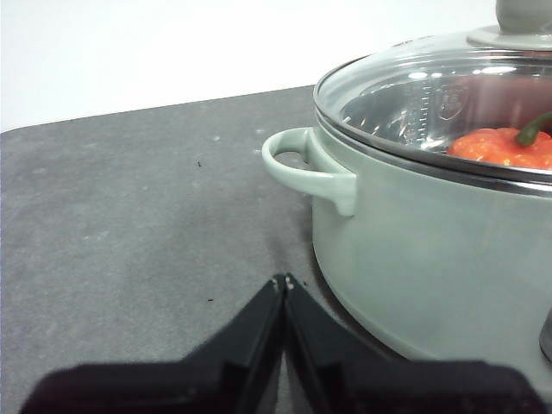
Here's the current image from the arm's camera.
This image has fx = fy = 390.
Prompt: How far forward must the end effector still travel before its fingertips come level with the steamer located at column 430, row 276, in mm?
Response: Around 45 mm.

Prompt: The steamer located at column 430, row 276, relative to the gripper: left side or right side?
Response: Right.

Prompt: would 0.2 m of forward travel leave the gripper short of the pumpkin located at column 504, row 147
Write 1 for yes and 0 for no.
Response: 0

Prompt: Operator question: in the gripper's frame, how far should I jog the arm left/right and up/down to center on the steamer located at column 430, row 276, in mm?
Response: 69 mm right, 22 mm down.

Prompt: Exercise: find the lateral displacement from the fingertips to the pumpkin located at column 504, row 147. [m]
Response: 0.142 m right.

